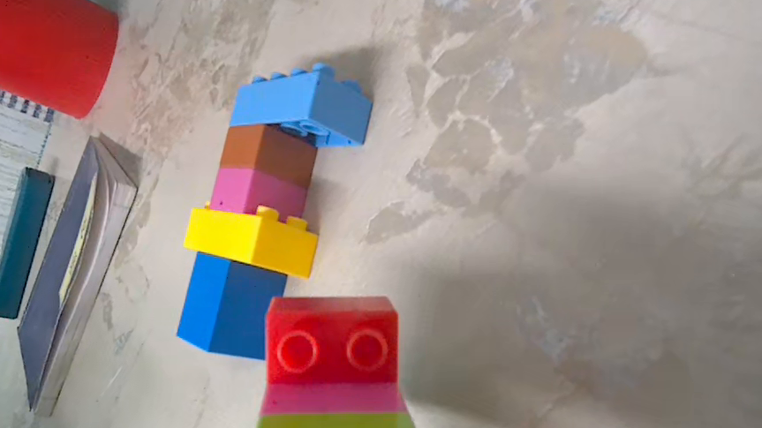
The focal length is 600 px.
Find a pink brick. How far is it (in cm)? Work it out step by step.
Pixel: (245, 191)
Endpoints: (215, 187), (305, 198)
Size in pixels = sqrt((305 - 215)^2 + (198 - 187)^2) = 91 px
Real size: about 4.2 cm
Depth = focal length * real size / size in pixels = 600 * 4.2 / 91 = 27.7 cm
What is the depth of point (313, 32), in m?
0.314
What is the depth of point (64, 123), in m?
0.636
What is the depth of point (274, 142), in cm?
26.9
